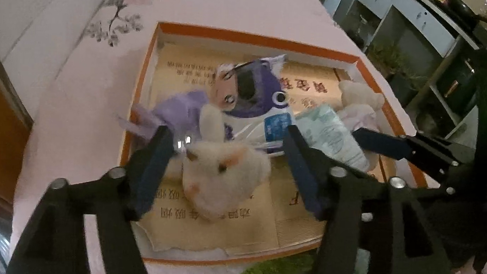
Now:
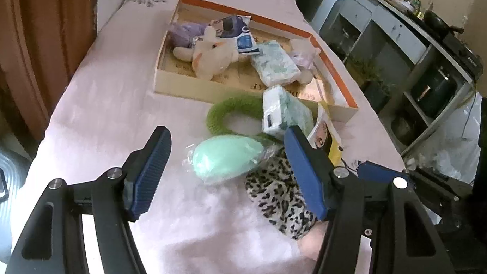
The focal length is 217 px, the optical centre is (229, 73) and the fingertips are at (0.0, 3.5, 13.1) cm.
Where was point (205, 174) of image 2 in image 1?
out of view
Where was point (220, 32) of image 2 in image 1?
[232, 103]
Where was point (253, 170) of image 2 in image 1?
out of view
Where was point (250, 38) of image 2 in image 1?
[289, 119]
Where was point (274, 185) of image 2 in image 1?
out of view
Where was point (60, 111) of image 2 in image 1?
out of view
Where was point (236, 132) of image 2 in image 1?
out of view
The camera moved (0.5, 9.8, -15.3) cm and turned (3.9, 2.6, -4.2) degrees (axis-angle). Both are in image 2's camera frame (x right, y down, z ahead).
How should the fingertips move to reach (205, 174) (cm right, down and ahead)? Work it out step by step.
In image 1: out of view, so can't triangulate
Estimated depth ≈ 15.9 cm
Right of the camera ≈ -1.9 cm
Down from the camera ≈ 8.1 cm
From the fingertips = (right, down, depth) - fingertips = (-1.9, 8.1, 15.9) - (0.0, 3.5, 13.1) = (-1.9, 4.6, 2.8) cm
Between the fingers? no
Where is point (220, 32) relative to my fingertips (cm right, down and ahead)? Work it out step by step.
In image 1: (232, 103)
Lens distortion: small
Without the rotation = (232, 103) rotated by (-3.9, -2.6, 4.2) degrees = (219, 118)
Shift in y = 118 - 32 = 86 px
Pixels from centre = 118 - 73 = 45 px
Depth = (focal length · move down - pixels from centre · move ahead) / shift = (217 · 9.8 - 45 · (-15.3)) / 86 = (2126.6 - (-688.5)) / 86 = 2815.1 / 86 = 32.7 cm
Right of the camera = (x - centre x) · depth / focal length = (220 - 229) · 32.7 / 217 = -1.4 cm
Down from the camera = (y - centre y) · depth / focal length = (32 - 73) · 32.7 / 217 = -6.2 cm
From the fingertips = (right, down, depth) - fingertips = (-1.4, -6.2, 32.7) - (0.0, 3.5, 13.1) = (-1.4, -9.7, 19.6) cm
Between the fingers? no
